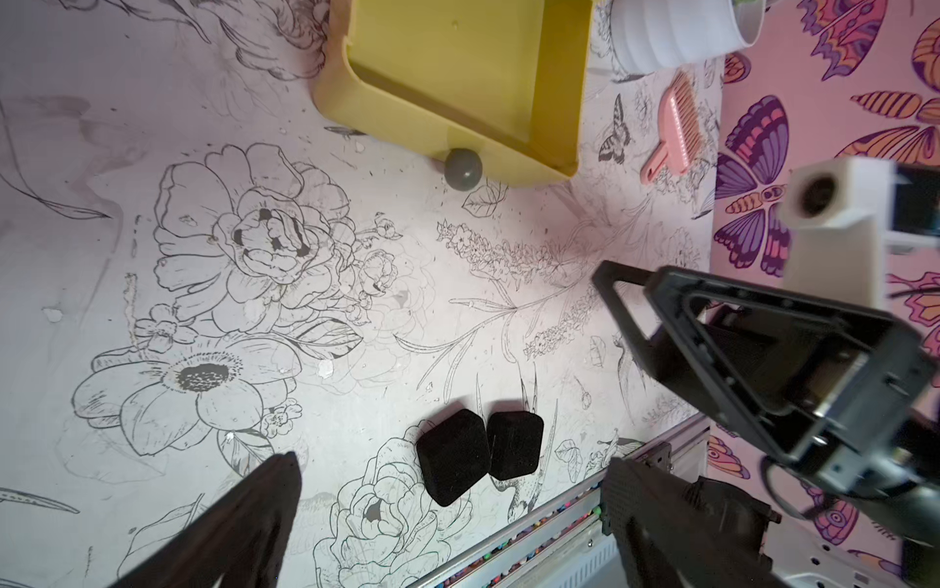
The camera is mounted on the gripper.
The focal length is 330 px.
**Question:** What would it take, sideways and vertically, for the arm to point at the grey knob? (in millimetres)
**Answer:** I'd say 5 millimetres to the right and 57 millimetres up.

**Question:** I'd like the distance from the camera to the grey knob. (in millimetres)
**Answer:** Approximately 224 millimetres.

